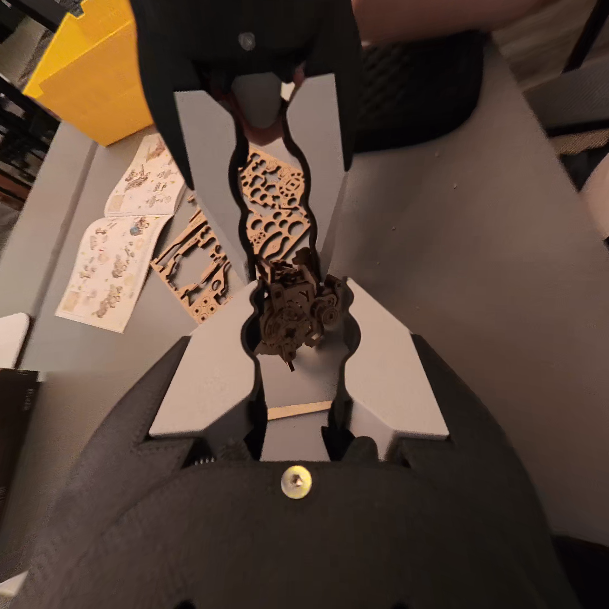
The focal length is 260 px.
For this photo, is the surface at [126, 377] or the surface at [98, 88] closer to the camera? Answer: the surface at [126, 377]
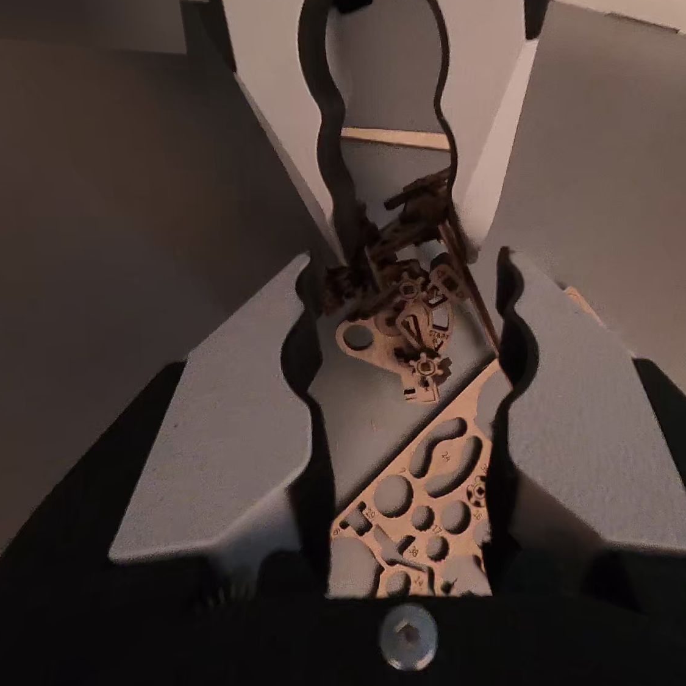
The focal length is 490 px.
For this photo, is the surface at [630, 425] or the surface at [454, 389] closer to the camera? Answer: the surface at [630, 425]
